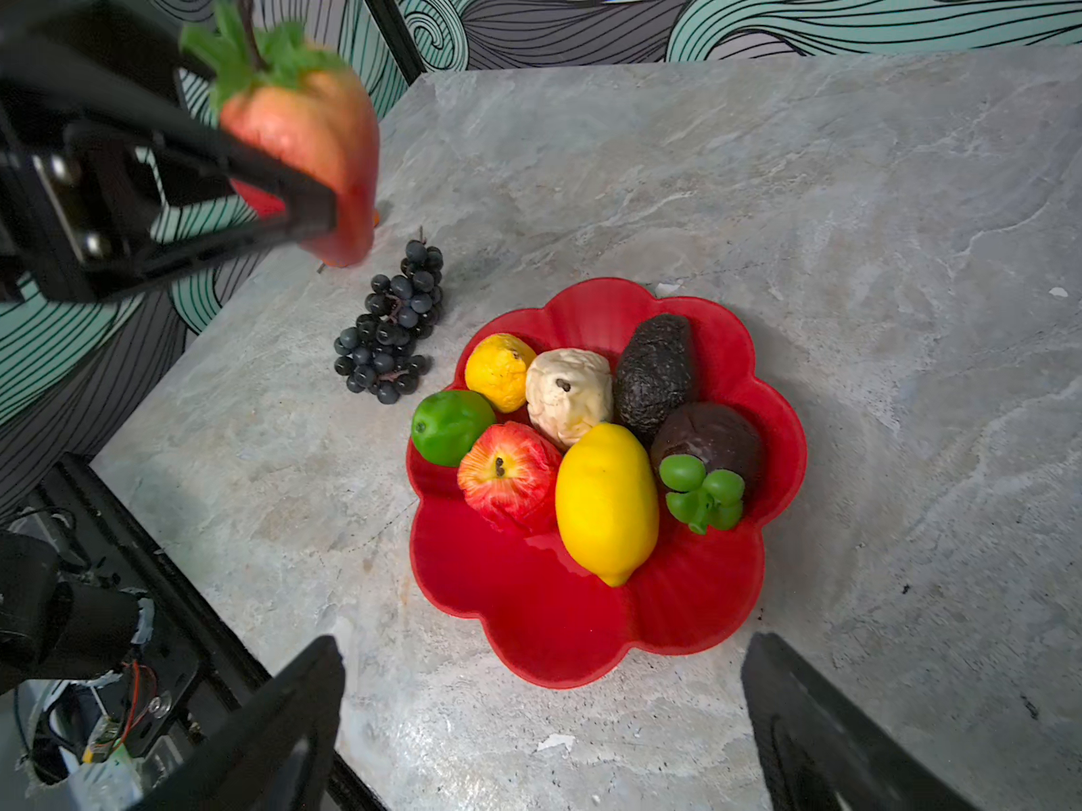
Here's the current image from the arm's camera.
Prompt: What's the grasp width for the large lemon @ <606, 503>?
(a) 4 centimetres
(b) 2 centimetres
(c) 6 centimetres
(d) 3 centimetres
Response: c

Prompt: Estimate the real-world distance between the fruit bowl @ <540, 618> and the red apple @ <506, 478>.
(a) 5 centimetres
(b) 12 centimetres
(c) 8 centimetres
(d) 3 centimetres
Response: c

Prompt: Checking: how far is the smaller lemon @ <498, 370> from my camera right now?
(a) 69 centimetres
(b) 33 centimetres
Response: b

Prompt: From the smaller lemon @ <498, 370>, how far is the strawberry @ <303, 126>?
(a) 41 centimetres
(b) 20 centimetres
Response: b

